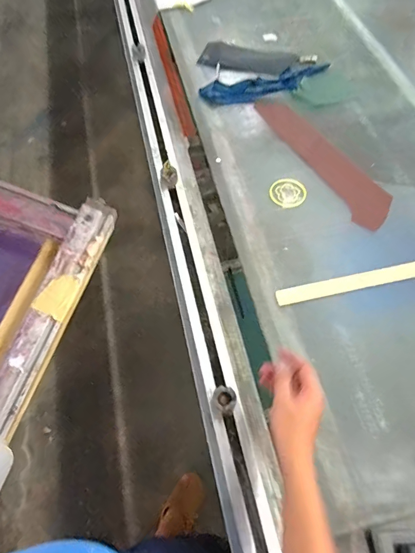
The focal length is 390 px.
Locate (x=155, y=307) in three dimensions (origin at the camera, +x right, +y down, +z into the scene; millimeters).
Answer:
(-208, 122, 1560)

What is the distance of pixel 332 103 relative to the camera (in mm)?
1014

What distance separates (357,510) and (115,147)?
1.71 meters

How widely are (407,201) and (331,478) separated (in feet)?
1.90

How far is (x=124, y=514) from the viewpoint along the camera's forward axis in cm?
119.9

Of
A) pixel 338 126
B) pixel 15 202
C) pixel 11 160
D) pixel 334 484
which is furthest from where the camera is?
pixel 11 160

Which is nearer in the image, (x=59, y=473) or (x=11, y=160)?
(x=59, y=473)

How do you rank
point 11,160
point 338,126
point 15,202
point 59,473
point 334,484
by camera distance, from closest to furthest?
point 15,202
point 334,484
point 338,126
point 59,473
point 11,160

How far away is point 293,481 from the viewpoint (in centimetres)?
44.8

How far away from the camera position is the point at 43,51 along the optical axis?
229.1 cm

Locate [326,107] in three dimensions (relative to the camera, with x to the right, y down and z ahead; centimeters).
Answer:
(30.8, -43.6, 101.0)

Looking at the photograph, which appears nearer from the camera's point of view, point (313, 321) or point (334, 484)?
point (334, 484)

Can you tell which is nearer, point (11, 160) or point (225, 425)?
point (225, 425)

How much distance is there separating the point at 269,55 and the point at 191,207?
579 mm

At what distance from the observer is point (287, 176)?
2.941 feet

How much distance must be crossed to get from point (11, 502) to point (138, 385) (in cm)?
52.9

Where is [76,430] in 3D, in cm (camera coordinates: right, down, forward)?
(-46.0, 54.1, 137.5)

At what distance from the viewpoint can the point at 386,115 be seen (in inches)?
39.14

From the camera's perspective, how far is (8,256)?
0.47 m

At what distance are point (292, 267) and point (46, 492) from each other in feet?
3.65

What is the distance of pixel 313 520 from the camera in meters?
0.41

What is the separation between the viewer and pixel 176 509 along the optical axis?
1.17 m

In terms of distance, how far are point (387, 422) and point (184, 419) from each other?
82.3 centimetres
